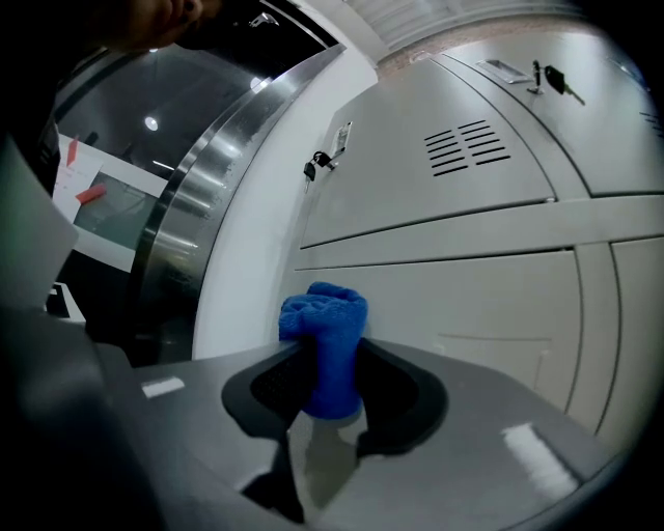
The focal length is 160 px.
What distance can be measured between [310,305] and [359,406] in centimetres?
9.0

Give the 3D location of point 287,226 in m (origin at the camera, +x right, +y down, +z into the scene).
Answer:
(-0.087, -0.070, 0.291)

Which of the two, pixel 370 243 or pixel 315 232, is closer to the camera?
pixel 370 243

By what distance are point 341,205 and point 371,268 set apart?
3.72 inches

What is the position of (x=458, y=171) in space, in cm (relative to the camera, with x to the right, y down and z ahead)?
(9.9, -7.2, 9.4)

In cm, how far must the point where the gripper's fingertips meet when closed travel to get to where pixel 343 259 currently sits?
7.5

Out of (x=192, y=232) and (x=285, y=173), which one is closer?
(x=192, y=232)

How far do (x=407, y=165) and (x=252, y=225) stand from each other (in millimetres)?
242

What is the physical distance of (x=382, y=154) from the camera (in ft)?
0.528

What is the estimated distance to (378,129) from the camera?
0.601ft

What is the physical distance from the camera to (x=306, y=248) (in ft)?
0.685

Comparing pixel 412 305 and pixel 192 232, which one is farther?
pixel 192 232

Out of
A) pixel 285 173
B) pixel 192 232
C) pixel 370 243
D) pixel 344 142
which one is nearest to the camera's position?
pixel 370 243

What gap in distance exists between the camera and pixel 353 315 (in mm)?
99

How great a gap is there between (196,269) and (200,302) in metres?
0.058

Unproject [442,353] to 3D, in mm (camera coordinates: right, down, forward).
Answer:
(64, 53, 73)

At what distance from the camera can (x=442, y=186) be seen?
10.2 centimetres

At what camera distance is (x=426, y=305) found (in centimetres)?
8.9

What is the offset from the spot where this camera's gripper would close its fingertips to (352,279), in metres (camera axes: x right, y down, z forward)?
(0.024, -0.038, 0.032)

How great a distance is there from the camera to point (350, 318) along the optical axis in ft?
0.320

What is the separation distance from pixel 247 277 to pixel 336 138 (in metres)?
0.312

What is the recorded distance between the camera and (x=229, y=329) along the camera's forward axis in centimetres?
20.6

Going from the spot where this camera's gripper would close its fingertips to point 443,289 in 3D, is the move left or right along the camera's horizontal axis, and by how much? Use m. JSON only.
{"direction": "right", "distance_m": 0.075}

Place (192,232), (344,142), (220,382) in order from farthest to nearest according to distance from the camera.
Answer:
(344,142)
(192,232)
(220,382)

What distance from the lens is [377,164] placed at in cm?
16.1

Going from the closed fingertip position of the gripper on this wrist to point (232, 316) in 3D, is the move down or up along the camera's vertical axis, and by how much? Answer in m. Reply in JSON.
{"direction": "down", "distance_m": 0.031}

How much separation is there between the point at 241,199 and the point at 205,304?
177 millimetres
